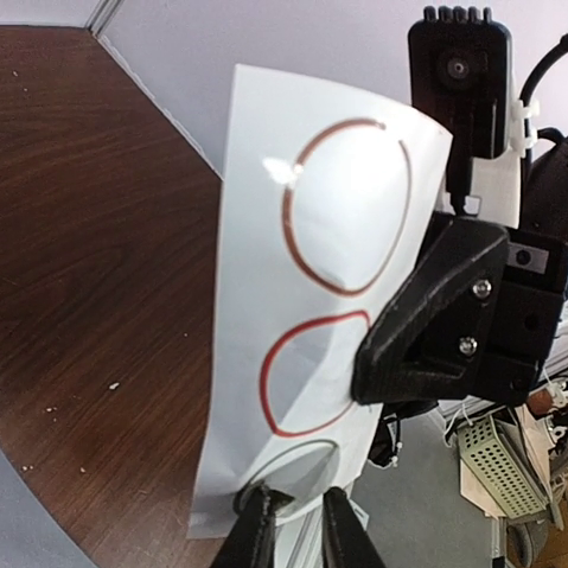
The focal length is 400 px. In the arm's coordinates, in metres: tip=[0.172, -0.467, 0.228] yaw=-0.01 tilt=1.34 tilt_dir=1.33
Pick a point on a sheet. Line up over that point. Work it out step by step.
Sheet: at (336, 166)
Spot straight below the gripper: (295, 505)
Error right in the image ≈ -0.047 m (measured parallel to the ground, though from here the point appears right of the landing spot)
Error up in the image ≈ 0.029 m
Image right, in the arm's axes = (cos(yaw), sin(yaw)) = (cos(-0.01), sin(-0.01)) = (1.000, -0.010)
Image up, in the arm's axes = (-sin(yaw), cos(yaw)) = (0.010, 1.000)
Move = error right × image right + error up × image up = -0.047 × (1.000, -0.010) + 0.029 × (0.010, 1.000) = (-0.047, 0.029) m
New position = tip + move = (0.172, -0.467) + (-0.047, 0.029) = (0.125, -0.438) m
Distance to move = √((-0.047)² + 0.029²) = 0.055 m
Already lined up (within 0.02 m)? 0.055 ≥ 0.02, so no
